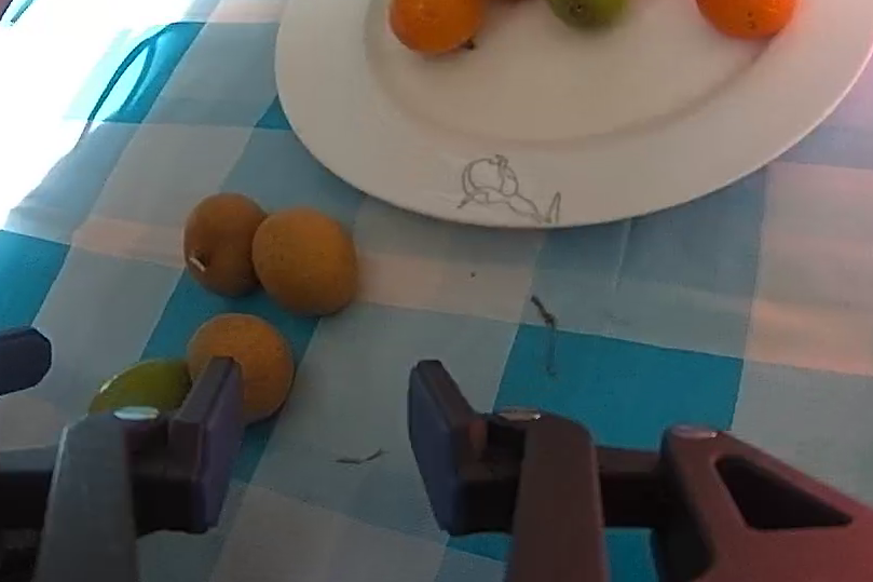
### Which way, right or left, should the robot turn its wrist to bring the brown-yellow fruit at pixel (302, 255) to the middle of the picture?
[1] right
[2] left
[2]

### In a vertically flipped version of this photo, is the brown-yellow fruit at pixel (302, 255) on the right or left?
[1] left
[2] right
[1]

